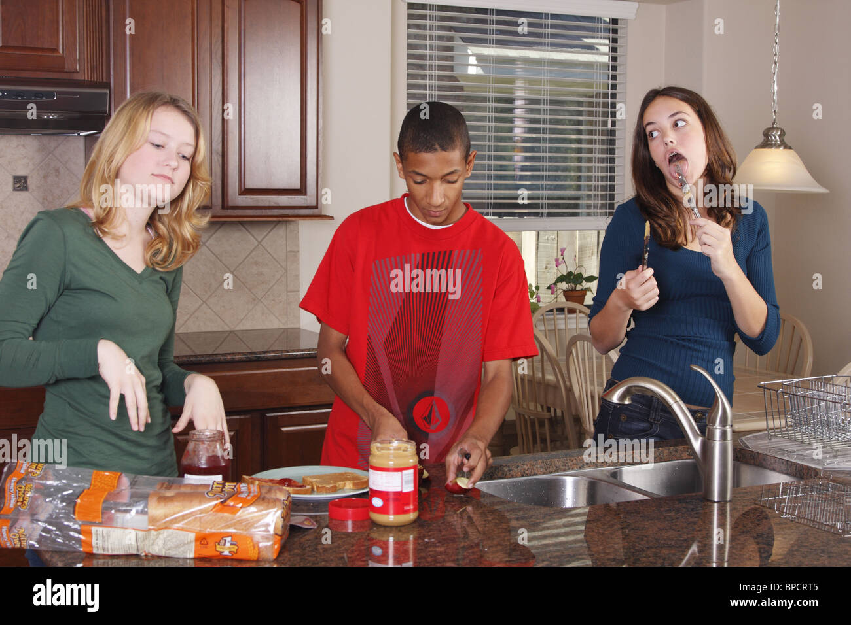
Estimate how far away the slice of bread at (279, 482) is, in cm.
134.2
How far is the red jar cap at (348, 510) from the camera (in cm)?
122.6
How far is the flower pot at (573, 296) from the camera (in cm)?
396.9
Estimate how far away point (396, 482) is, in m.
1.171
